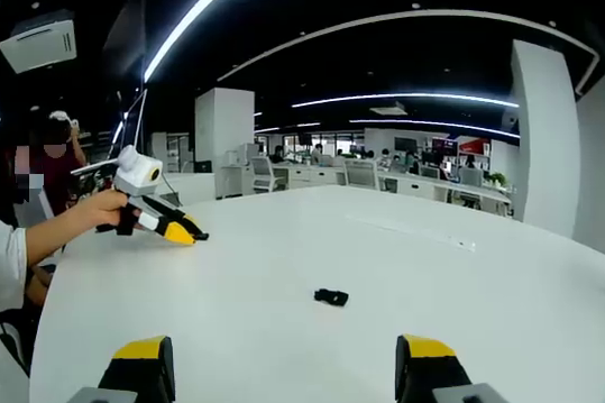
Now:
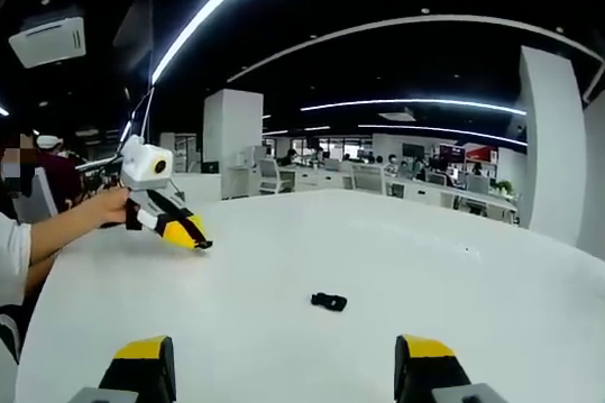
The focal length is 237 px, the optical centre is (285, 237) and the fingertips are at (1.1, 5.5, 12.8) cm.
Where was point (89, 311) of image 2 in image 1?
[95, 313]
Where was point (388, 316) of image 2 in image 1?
[387, 310]
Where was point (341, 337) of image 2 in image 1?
[342, 333]
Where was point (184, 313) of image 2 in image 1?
[182, 311]
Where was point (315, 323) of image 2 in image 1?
[315, 320]
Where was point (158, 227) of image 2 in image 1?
[159, 228]
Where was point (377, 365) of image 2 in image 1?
[377, 360]
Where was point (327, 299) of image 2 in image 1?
[330, 295]
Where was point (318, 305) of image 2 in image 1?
[320, 301]
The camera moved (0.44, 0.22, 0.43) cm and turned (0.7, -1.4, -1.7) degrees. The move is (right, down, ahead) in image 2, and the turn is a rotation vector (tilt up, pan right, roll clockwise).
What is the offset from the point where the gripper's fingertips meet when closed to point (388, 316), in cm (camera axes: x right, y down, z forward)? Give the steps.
Same point in image 1: (387, 310)
Lens distortion: too large to triangulate
Depth ~ 19.3 cm
Right of the camera ~ 9.4 cm
Down from the camera ~ 7.2 cm
From the fingertips = (right, down, depth) - fingertips = (9.4, 7.2, 19.3) - (1.1, 5.5, 12.8) = (8.3, 1.7, 6.5) cm
Between the fingers? no
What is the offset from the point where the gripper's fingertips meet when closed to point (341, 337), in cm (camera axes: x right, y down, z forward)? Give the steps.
Same point in image 1: (342, 333)
Lens distortion: small
Corrected for the turn = (342, 333) rotated by (-0.7, 1.4, 1.7) degrees = (346, 339)
Disparity in x = 346 - 341 = 5 px, too small to triangulate
Depth ~ 17.1 cm
Right of the camera ~ 4.4 cm
Down from the camera ~ 7.9 cm
From the fingertips = (right, down, depth) - fingertips = (4.4, 7.9, 17.1) - (1.1, 5.5, 12.8) = (3.3, 2.4, 4.3) cm
Between the fingers? no
